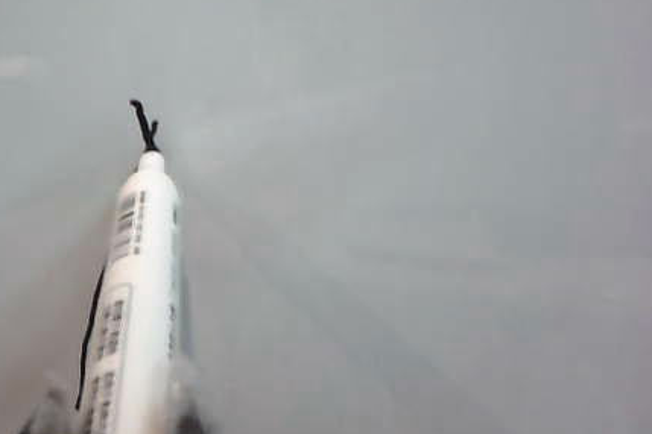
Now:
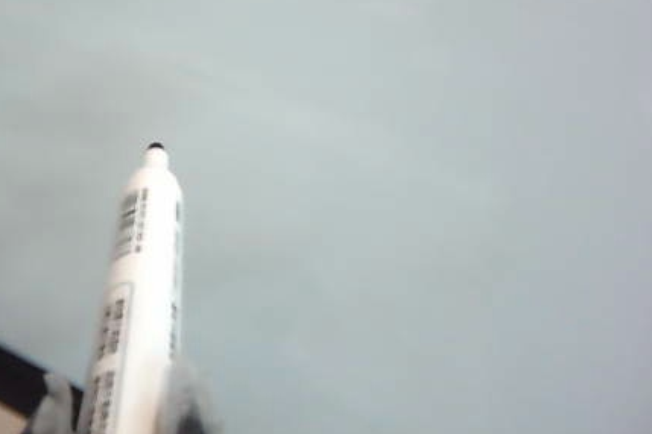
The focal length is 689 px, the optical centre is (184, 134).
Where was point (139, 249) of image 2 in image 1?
moved
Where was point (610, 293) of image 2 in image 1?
out of view
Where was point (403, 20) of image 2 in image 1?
out of view
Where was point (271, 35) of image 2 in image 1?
out of view
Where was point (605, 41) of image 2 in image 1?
out of view
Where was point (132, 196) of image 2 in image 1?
moved
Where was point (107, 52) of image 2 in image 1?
out of view
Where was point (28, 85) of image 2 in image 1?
out of view
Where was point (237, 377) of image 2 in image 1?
out of view
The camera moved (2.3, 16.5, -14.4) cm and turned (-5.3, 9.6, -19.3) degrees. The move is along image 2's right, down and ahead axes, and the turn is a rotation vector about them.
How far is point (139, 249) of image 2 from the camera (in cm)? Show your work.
Same point in image 1: it moved, so can't triangulate
Depth by eye ≈ 13.4 cm
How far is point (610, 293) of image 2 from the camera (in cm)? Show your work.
Same point in image 1: out of view, so can't triangulate
Depth by eye ≈ 30.3 cm
